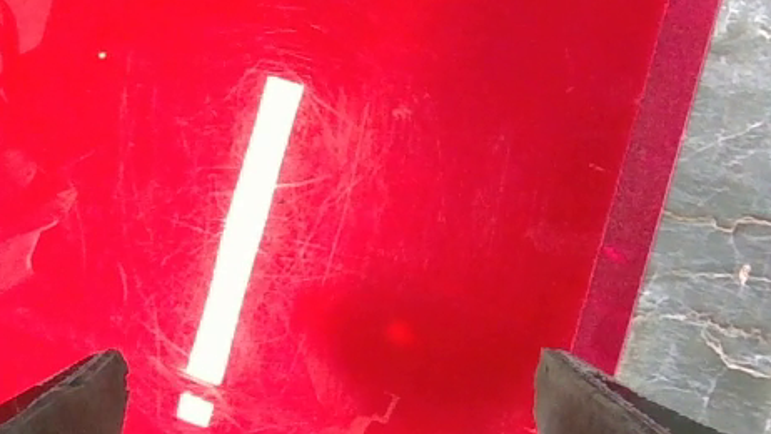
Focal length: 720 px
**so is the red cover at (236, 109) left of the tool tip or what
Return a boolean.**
True

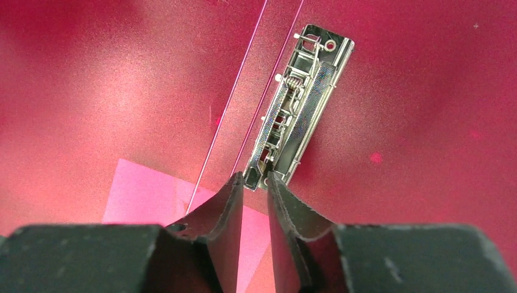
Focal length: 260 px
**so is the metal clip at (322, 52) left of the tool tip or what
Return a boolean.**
False

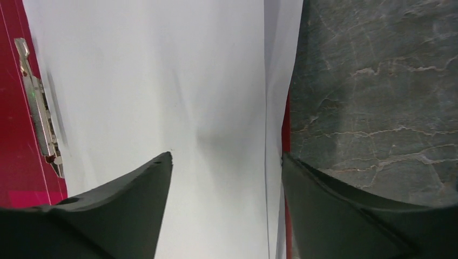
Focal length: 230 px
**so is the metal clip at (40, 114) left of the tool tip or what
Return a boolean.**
True

